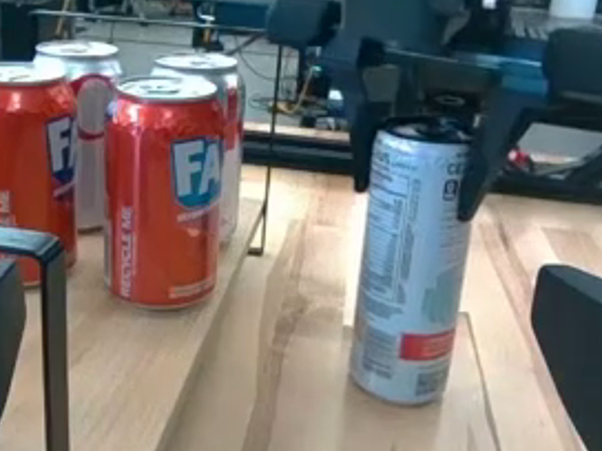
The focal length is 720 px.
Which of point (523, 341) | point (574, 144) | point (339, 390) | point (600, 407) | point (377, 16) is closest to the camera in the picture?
point (600, 407)

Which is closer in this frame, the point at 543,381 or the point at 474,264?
the point at 543,381

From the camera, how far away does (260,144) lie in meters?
0.83

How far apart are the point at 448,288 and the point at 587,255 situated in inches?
12.39

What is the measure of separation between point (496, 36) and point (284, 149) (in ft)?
1.63

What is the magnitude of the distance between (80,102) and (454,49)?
20.7 centimetres

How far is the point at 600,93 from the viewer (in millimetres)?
316

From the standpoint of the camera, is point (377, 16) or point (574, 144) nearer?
point (377, 16)

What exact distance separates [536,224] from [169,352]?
470mm

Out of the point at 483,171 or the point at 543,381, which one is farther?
the point at 543,381

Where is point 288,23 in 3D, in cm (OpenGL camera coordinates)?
(-0.7, 10.8, -37.7)

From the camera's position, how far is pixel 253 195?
2.372ft

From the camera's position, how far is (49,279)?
0.16 meters

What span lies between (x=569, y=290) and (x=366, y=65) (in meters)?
0.27

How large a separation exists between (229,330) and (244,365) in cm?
4.2

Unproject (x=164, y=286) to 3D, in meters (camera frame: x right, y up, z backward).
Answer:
(-0.075, -0.033, -0.389)

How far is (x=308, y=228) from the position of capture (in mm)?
658

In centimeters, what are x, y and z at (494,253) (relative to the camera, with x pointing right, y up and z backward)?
(16.6, -2.3, -65.1)

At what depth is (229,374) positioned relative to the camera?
43.5cm

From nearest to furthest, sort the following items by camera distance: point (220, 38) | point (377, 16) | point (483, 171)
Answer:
point (377, 16) → point (483, 171) → point (220, 38)

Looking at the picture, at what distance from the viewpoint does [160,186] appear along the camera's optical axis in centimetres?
36.5

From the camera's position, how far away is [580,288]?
0.10m

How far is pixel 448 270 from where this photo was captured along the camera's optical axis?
1.307 ft
